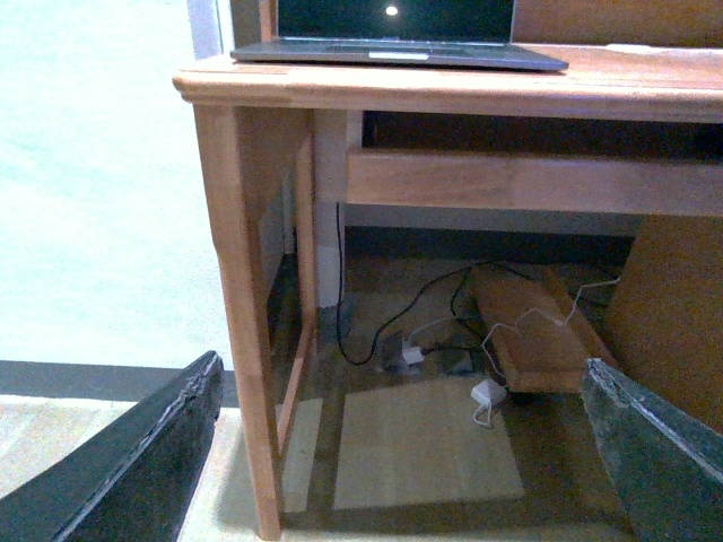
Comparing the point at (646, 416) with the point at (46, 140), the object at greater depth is the point at (46, 140).
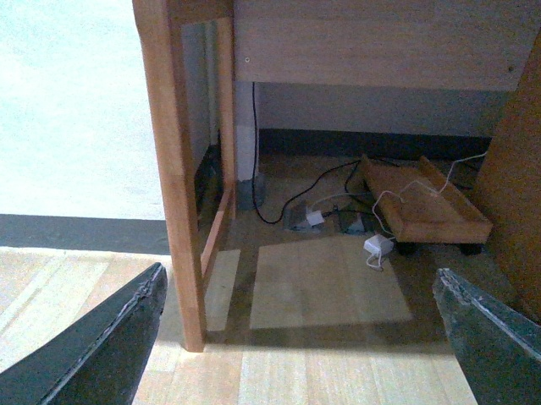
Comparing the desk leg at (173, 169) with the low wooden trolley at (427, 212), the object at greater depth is the low wooden trolley.
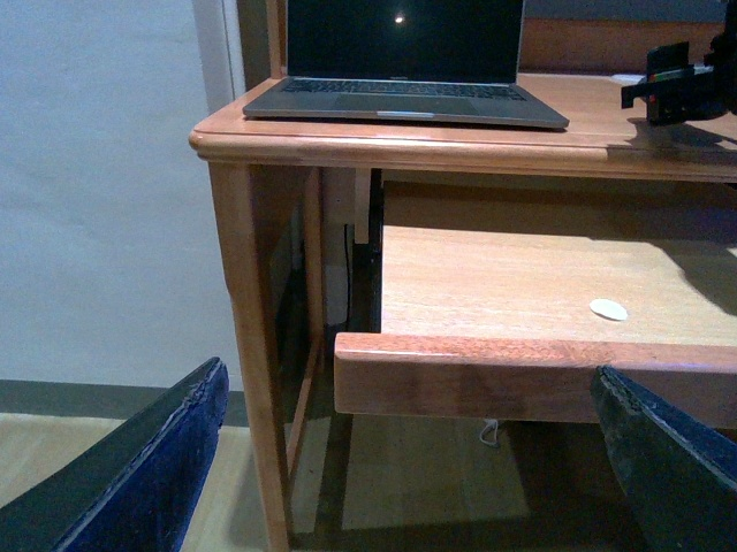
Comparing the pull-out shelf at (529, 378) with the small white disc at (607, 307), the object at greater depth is the small white disc.
